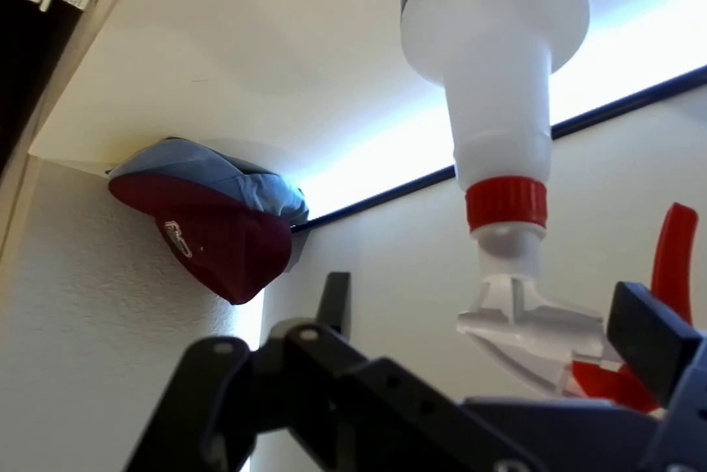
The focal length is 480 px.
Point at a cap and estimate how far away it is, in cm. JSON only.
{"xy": [177, 181], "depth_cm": 61.9}
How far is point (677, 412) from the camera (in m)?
0.086
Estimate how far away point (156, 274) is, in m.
0.754
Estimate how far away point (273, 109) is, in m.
0.563
